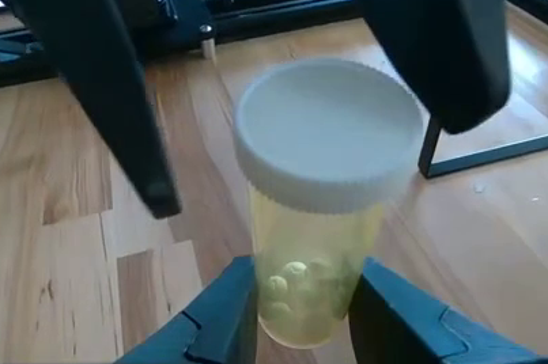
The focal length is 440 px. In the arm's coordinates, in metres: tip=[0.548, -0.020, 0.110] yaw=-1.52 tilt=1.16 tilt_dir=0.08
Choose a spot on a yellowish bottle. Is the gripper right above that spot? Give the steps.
Yellowish bottle: pixel (328, 126)
Spot straight below the gripper: (305, 271)
Error right in the picture ≈ 0.002 m
Error up in the picture ≈ -0.013 m (as if seen from straight overhead; perspective puts the point's pixel above the landing spot)
Picture right, in the arm's axes = (cos(yaw), sin(yaw)) = (cos(-1.52), sin(-1.52)) = (0.051, -0.999)
Picture up, in the arm's axes = (-sin(yaw), cos(yaw)) = (0.999, 0.051)
Move = error right * picture right + error up * picture up = 0.002 * (0.051, -0.999) + (-0.013) * (0.999, 0.051) = (-0.013, -0.003) m
Target = tip + move = (0.548, -0.020) + (-0.013, -0.003) = (0.535, -0.023) m
Distance to move = sqrt((-0.013)^2 + (-0.003)^2) = 0.013 m
Lined up (within 0.02 m)? 0.013 < 0.02, so yes
